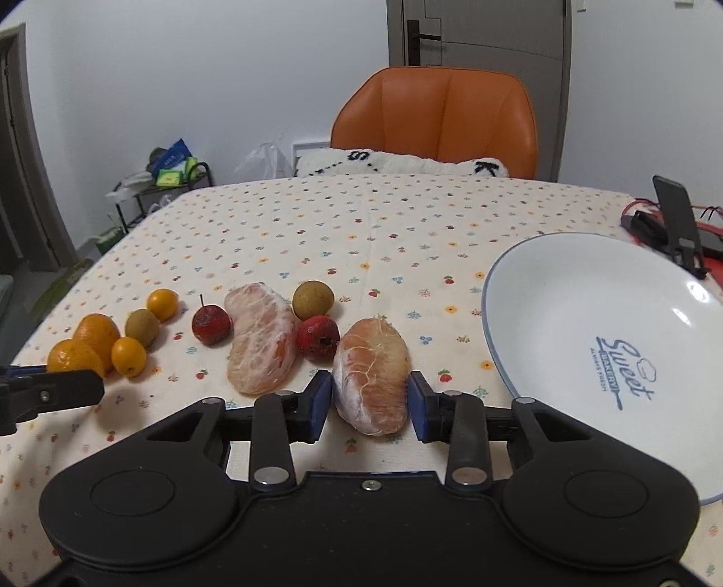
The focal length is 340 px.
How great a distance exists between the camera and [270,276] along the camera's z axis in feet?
0.844

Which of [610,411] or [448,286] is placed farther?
[448,286]

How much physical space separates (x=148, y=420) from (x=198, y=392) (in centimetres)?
3.6

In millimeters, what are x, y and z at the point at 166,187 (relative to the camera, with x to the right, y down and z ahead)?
(-1067, -577, 1454)

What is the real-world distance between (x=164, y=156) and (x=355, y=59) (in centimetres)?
110.0

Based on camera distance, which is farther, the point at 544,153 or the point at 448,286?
the point at 544,153

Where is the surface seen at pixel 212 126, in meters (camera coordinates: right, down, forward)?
(-0.847, -0.918, 1.485)

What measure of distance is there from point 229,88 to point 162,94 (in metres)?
0.443

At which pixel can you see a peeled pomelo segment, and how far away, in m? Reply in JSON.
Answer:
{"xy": [371, 375], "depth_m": 0.126}

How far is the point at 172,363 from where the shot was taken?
18.7 centimetres

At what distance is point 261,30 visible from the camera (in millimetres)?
1173

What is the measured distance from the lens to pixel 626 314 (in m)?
0.188

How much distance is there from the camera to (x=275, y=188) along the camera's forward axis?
0.419m

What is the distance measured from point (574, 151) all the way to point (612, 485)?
1718 mm

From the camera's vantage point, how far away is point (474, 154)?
65.6 cm

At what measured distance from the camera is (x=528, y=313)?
0.612 feet

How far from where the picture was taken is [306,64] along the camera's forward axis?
1294mm

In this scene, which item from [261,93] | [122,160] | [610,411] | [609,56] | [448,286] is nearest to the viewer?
[610,411]

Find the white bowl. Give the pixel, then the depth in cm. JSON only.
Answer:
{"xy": [497, 289], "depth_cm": 17.4}
